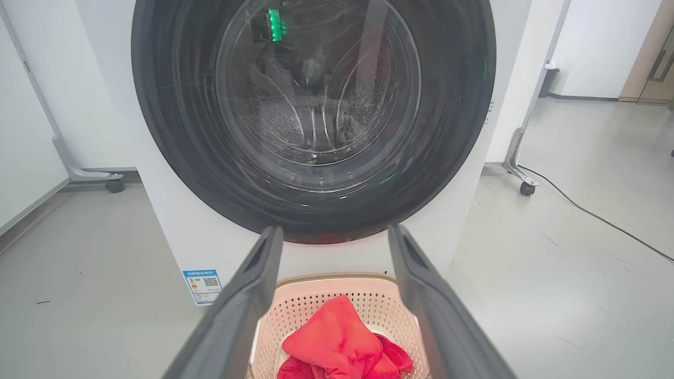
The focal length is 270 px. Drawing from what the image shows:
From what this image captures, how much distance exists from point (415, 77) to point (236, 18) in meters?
0.252

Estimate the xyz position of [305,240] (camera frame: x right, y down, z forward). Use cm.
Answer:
(-5.5, 9.1, 47.1)

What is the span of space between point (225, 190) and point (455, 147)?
359mm

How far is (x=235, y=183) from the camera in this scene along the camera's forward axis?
1.353 ft

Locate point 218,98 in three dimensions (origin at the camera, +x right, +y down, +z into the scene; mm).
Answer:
(-169, -130, 387)

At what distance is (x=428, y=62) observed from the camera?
1.236ft

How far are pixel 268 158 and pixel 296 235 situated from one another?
135 millimetres

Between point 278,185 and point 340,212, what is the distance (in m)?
0.109

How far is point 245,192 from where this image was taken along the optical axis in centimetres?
42.0

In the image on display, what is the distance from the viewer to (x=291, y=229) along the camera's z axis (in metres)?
0.444

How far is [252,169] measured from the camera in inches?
16.42

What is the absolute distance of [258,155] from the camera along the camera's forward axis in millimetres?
419

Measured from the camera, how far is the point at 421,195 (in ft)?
1.452

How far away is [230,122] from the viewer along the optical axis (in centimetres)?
40.3
